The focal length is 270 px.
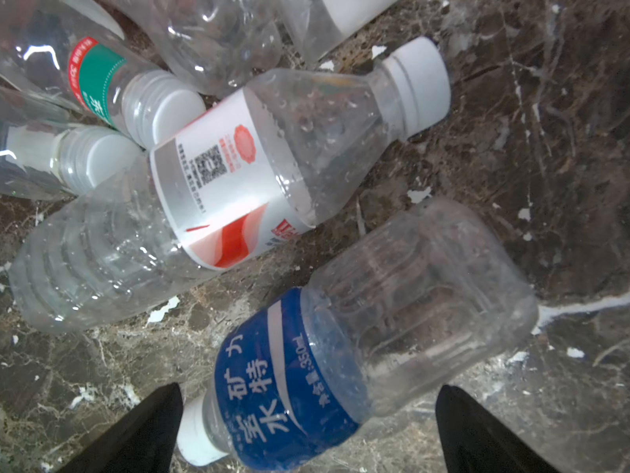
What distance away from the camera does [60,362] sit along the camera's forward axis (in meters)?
0.202

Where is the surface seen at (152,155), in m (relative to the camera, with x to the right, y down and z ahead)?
(-0.070, -0.032, 0.113)

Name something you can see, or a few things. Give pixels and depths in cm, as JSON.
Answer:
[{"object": "blue-label bottle", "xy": [292, 369], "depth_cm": 9.6}]

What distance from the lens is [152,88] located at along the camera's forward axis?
0.131m

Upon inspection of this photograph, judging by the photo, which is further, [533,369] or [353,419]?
[533,369]

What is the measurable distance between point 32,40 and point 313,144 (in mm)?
157

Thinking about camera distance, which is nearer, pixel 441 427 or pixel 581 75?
pixel 441 427

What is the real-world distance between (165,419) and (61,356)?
20.0 cm

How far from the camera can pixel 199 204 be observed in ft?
0.345

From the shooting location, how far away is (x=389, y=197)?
5.87 inches

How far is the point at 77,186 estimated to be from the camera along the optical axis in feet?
0.474

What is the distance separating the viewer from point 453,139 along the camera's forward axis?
14.3 cm

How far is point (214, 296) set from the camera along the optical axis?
172 mm

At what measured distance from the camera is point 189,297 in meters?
0.176

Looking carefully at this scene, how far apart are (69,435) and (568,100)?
0.383 meters

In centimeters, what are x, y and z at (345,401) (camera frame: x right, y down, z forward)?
(1.1, 5.5, 9.3)

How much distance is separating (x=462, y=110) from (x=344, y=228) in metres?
0.084

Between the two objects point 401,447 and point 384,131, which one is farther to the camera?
point 401,447
